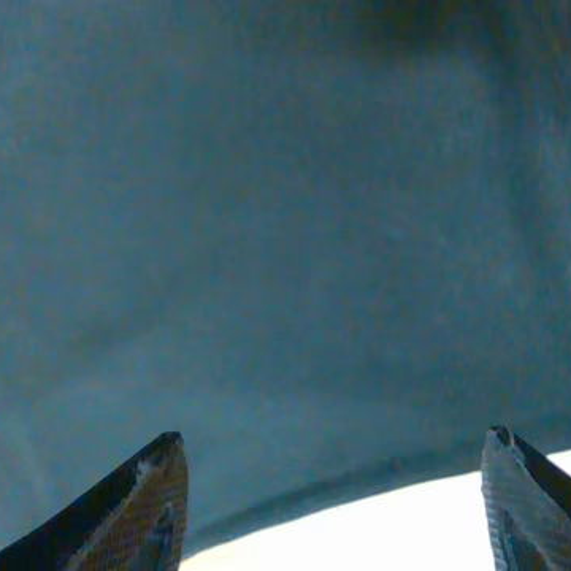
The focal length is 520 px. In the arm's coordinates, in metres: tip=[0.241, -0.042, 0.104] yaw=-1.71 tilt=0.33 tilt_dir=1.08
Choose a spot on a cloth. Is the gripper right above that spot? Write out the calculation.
Cloth: at (313, 232)
Where the gripper would land: (427, 283)
Gap right in the picture ≈ -0.047 m
Gap up in the picture ≈ 0.018 m
Picture right, in the arm's axes = (cos(yaw), sin(yaw)) = (cos(-1.71), sin(-1.71)) = (-0.139, -0.990)
Picture up, in the arm's axes = (-sin(yaw), cos(yaw)) = (0.990, -0.139)
Move = gap right · picture right + gap up · picture up = -0.047 · (-0.139, -0.990) + 0.018 · (0.990, -0.139) = (0.024, 0.044) m
New position = tip + move = (0.241, -0.042) + (0.024, 0.044) = (0.265, 0.002) m
Length of the move = √(0.024² + 0.044²) = 0.050 m
Lined up (within 0.02 m)? 0.050 ≥ 0.02, so no
